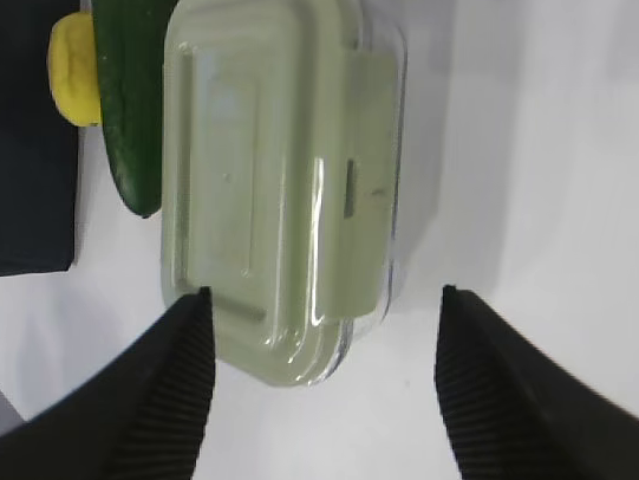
Compare the depth of the spot at (x=410, y=291) and the lunch box at (x=325, y=303). Which is farther? Use a full sentence.
=> As for the spot at (x=410, y=291) and the lunch box at (x=325, y=303), the farther away is the spot at (x=410, y=291).
Note to self: check how much farther the spot at (x=187, y=59) is from the camera than the spot at (x=302, y=47). Report lengths in centimeters. Use a full sentence.
=> The depth gap between the spot at (x=302, y=47) and the farther spot at (x=187, y=59) is 4.5 cm.
how far between the lunch box at (x=325, y=303) and the spot at (x=302, y=47)
Report lengths in centimeters. Use a full sentence.
=> The estimated distance from the spot at (x=302, y=47) to the lunch box at (x=325, y=303) is 8.3 cm.
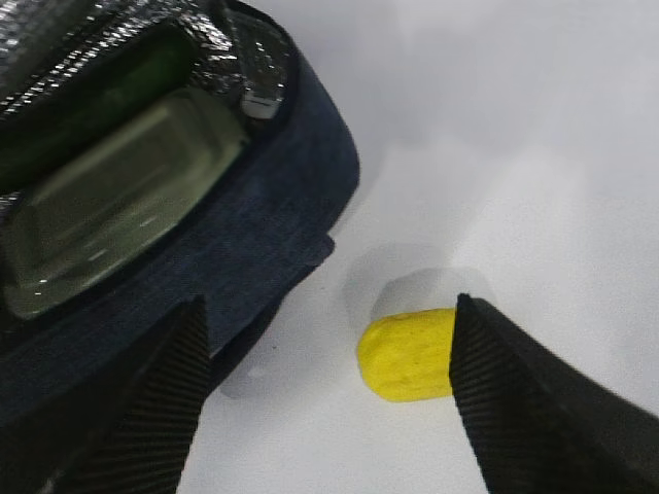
Compare the depth of the lunch box at (x=114, y=197) and the bag at (x=258, y=237). Which is farther? Use a full sentence.
=> As for the lunch box at (x=114, y=197) and the bag at (x=258, y=237), the farther away is the lunch box.
how far between the cucumber at (x=129, y=83) and the spot at (x=263, y=325)
Report lengths in centimeters. Use a full sentence.
=> The estimated distance from the spot at (x=263, y=325) to the cucumber at (x=129, y=83) is 15.5 cm.
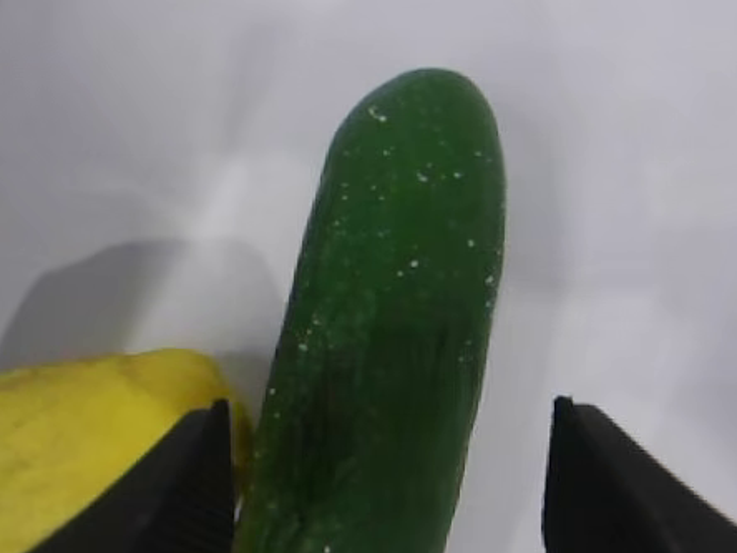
Compare the depth of the spot at (x=361, y=85) and the spot at (x=467, y=314). Which is farther? Use a full sentence.
=> As for the spot at (x=361, y=85) and the spot at (x=467, y=314), the farther away is the spot at (x=361, y=85).
how far between the cucumber at (x=370, y=420) and the spot at (x=324, y=522)
Report lengths in centimeters. Use a full sentence.
=> The estimated distance from the spot at (x=324, y=522) to the cucumber at (x=370, y=420) is 1.8 cm.
